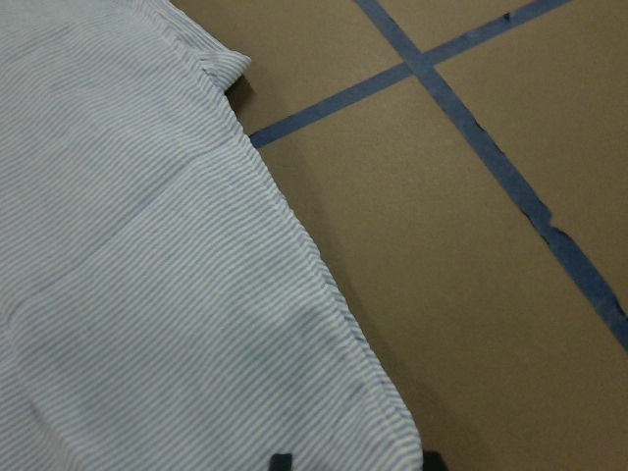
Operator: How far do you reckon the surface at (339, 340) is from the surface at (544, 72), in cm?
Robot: Approximately 15.3 centimeters.
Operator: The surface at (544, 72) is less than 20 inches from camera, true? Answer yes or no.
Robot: Yes.
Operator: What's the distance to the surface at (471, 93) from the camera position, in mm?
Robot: It's 207 millimeters away.
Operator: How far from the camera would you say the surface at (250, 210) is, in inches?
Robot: I'd say 7.0 inches.
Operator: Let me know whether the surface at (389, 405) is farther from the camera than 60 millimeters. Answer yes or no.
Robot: Yes.
